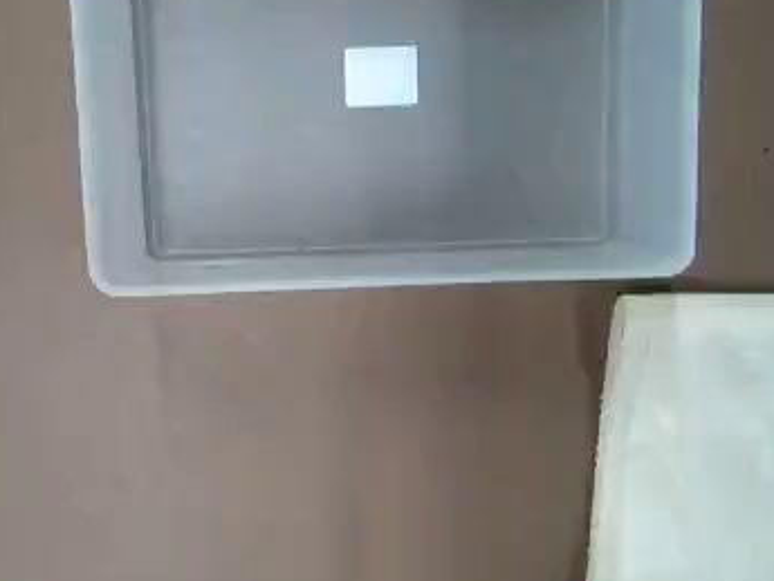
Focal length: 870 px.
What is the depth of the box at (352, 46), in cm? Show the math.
Physical span ≈ 32.6 cm
Opposite edges: (74, 58), (700, 32)
Span in the image = √((700 − 74)² + (58 − 32)²) = 627 px
Depth = focal length × physical span / span in the image = 870 × 32.6 / 627 = 45.2 cm
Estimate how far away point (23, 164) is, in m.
0.558
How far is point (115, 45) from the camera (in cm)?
50.5
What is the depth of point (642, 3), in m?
0.506
